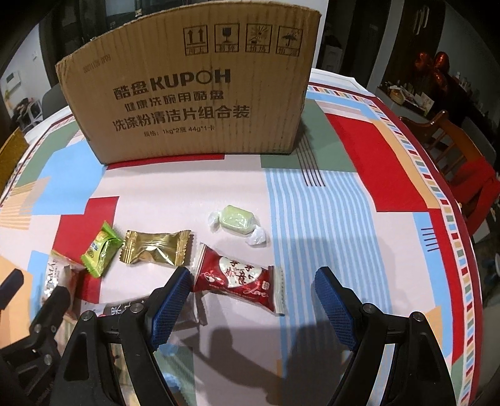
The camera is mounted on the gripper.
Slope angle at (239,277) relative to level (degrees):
2
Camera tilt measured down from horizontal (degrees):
55
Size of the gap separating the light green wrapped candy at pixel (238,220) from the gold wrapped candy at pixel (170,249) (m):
0.017
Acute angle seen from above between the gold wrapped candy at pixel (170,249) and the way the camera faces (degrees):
84
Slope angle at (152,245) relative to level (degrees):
7
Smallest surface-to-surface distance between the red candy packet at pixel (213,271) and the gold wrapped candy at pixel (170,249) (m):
0.011
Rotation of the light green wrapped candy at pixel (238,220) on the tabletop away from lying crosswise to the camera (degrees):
22
